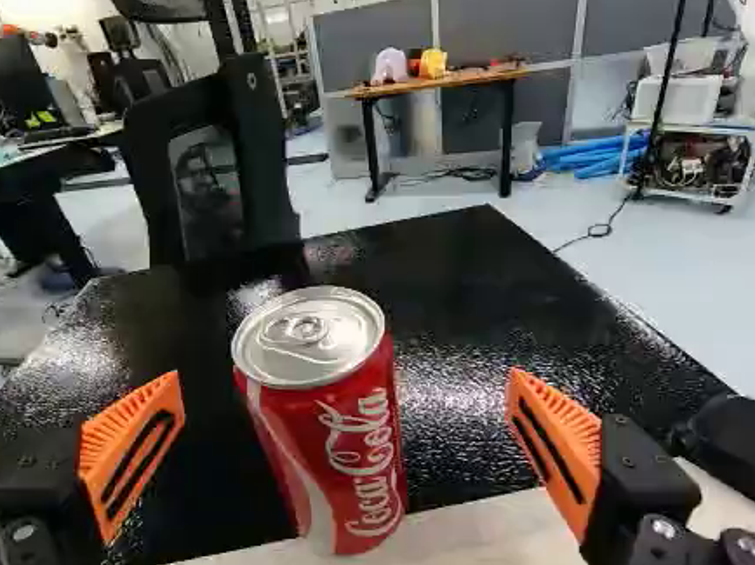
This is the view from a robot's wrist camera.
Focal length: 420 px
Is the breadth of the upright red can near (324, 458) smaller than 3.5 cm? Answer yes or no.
no

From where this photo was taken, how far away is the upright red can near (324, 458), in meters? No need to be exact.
0.14 m

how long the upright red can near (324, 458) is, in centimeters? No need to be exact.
12 cm

